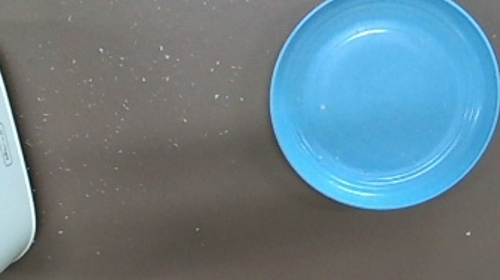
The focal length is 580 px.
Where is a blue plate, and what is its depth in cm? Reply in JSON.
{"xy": [386, 89], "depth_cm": 51.0}
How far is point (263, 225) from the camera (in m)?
0.543
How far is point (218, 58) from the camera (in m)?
0.513
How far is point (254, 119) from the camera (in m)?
0.524
